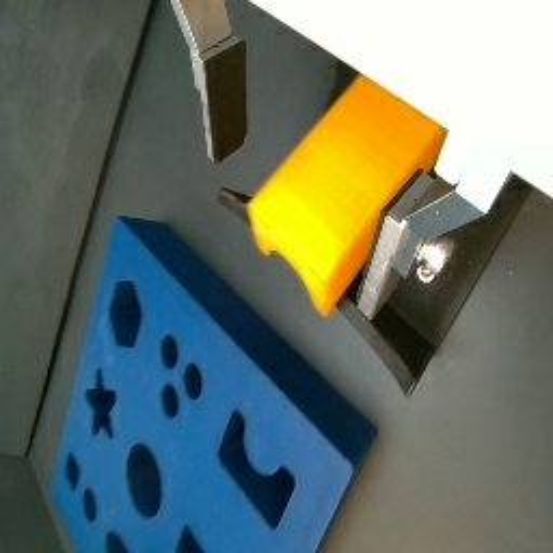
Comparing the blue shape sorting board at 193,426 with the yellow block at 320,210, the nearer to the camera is the yellow block.
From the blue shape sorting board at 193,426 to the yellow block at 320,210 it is 14.7 cm.
